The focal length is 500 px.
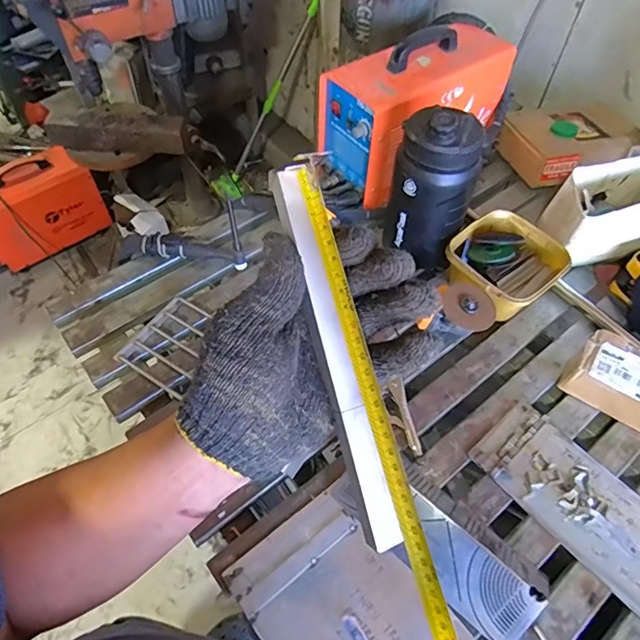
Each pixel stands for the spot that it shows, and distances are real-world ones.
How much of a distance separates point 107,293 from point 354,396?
72.7cm

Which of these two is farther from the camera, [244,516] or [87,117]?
[87,117]

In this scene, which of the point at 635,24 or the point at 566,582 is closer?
the point at 566,582

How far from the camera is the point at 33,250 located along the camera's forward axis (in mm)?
1935

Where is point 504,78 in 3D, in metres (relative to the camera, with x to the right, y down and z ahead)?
(0.366, -0.480, 0.985)

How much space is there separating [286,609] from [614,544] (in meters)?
0.442

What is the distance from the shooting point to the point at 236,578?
2.065 ft

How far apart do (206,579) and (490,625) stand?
3.322ft

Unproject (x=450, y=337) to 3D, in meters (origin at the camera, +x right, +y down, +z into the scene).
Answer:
(0.220, 0.029, 0.839)

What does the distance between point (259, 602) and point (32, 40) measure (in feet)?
7.793

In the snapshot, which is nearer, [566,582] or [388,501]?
[388,501]

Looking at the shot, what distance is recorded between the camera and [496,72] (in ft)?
3.145

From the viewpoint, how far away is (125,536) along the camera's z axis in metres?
0.328

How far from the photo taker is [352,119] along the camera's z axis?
903 mm

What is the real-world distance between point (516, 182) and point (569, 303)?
12.46 inches

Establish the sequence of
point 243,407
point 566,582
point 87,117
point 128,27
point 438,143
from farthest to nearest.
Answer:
point 87,117 > point 128,27 > point 438,143 > point 566,582 > point 243,407

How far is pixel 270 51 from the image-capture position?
2060 millimetres

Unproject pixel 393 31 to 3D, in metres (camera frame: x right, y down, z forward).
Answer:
(0.160, -0.630, 1.083)

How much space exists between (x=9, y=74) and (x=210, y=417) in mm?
2558

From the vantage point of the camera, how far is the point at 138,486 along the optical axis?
0.318 meters

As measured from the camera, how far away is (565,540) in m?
0.668

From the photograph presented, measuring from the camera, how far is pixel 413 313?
279mm

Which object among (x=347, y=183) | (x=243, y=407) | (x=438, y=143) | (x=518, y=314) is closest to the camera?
(x=243, y=407)
